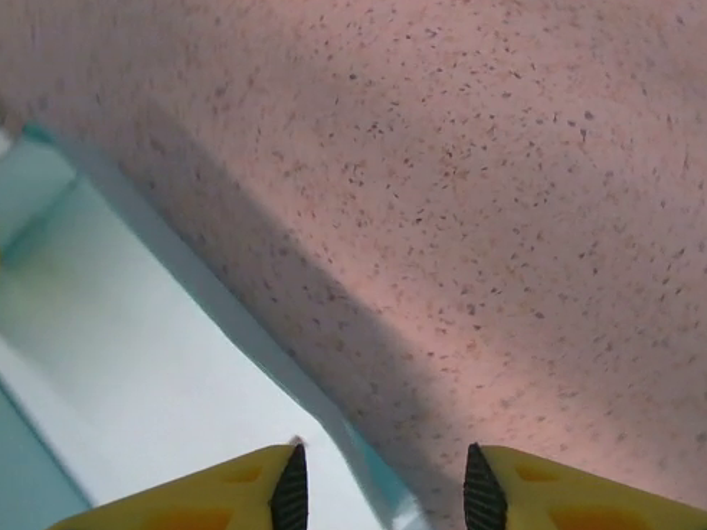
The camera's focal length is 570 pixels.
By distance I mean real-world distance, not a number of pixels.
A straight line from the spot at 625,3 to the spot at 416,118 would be 11.9 centimeters long.
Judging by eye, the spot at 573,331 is 22.9 centimeters from the camera.
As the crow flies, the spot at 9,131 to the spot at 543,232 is 19.7 centimeters.
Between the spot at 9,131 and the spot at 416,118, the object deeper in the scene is the spot at 416,118.
